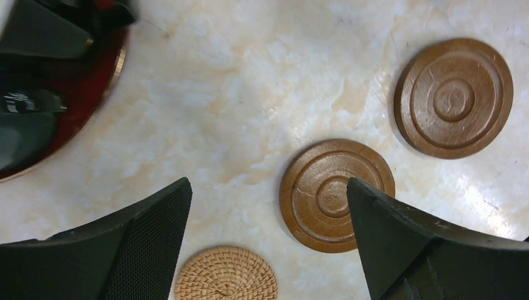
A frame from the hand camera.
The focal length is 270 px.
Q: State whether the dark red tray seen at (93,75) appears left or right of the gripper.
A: Left.
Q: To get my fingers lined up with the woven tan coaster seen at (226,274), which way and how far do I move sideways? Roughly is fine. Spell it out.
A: Left four centimetres.
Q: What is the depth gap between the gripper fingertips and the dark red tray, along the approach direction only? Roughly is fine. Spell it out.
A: Ten centimetres.
